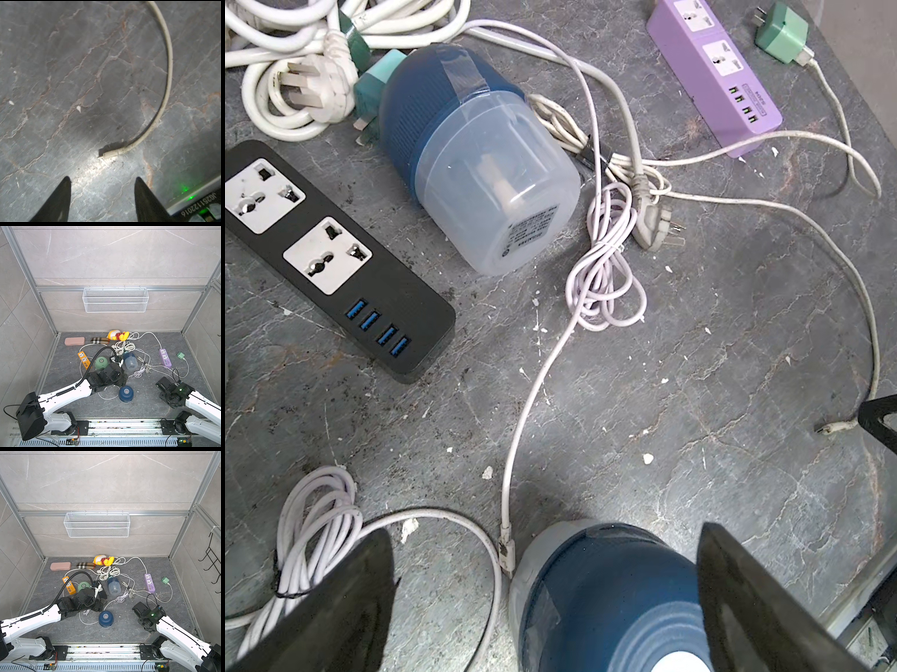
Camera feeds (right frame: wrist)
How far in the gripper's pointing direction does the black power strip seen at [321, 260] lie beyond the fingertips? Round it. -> 15cm.
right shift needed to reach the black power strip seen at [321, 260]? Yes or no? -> No.
